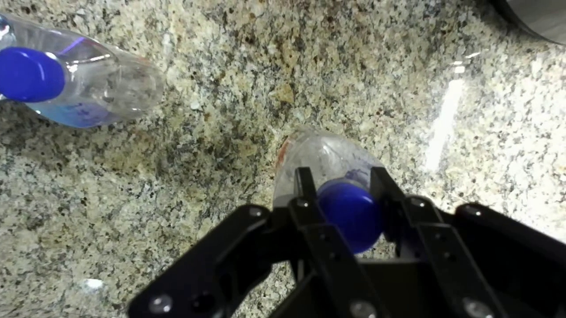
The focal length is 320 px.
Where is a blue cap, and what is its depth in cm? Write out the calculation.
Position in the image: (32, 83)
Edges: (32, 49), (32, 102)
Apparent size = 102 − 49 = 53 px
True size ≈ 2.9 cm
Distance = focal length × true size / apparent size = 320 × 2.9 / 53 = 17.5 cm
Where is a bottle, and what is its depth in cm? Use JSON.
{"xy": [85, 83], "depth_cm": 21.4}
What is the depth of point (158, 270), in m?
0.40
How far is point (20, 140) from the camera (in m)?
0.35
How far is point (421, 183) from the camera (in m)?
0.41
